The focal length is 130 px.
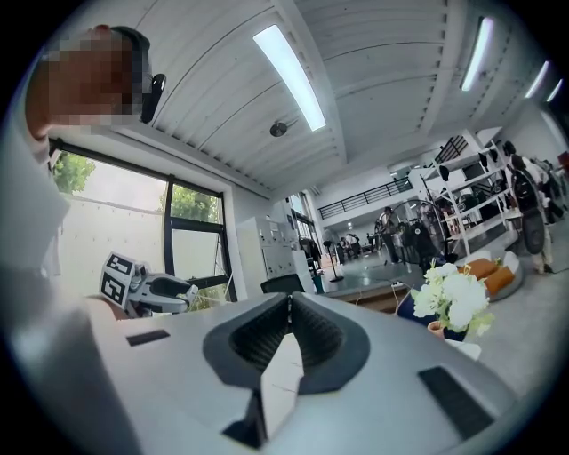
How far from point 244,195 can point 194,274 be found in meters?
1.62

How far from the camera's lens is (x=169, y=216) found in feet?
4.44

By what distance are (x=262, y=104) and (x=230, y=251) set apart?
6.934 feet

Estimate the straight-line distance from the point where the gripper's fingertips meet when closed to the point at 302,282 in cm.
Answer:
252.4

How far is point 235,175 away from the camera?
88.09 inches

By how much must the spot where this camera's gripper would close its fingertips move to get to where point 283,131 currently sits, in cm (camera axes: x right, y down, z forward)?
(-6.9, -110.4, 120.6)

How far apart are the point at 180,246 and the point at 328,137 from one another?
9.219ft

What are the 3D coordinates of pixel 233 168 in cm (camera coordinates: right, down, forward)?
(-102.0, -104.2, 220.1)

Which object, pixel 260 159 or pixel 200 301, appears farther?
pixel 260 159

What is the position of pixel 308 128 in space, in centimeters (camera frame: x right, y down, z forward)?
(27.0, -145.8, 172.9)

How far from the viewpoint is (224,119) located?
1.30 meters

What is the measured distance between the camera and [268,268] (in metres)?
1.75

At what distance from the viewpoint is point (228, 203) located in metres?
2.19

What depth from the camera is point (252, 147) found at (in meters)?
1.86

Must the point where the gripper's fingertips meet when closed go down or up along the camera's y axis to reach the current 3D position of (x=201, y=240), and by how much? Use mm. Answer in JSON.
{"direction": "down", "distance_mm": 166}

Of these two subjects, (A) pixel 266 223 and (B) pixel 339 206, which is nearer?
(A) pixel 266 223

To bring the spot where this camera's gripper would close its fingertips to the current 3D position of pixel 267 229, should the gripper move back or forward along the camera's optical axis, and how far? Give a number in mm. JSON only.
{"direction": "forward", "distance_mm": 1922}

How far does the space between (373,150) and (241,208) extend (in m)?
2.90

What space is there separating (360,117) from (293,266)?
9.000 ft

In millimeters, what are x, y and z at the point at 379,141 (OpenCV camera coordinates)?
(1827, -1731, 2174)

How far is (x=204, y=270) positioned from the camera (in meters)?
1.76

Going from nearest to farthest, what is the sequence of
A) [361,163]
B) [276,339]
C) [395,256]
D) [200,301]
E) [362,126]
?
[276,339]
[200,301]
[362,126]
[361,163]
[395,256]

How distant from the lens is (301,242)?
155.92 inches

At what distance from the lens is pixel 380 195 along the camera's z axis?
4.54 m

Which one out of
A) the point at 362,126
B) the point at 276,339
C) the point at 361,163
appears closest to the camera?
the point at 276,339

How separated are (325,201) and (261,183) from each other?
121.00 inches

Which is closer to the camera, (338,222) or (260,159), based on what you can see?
(260,159)
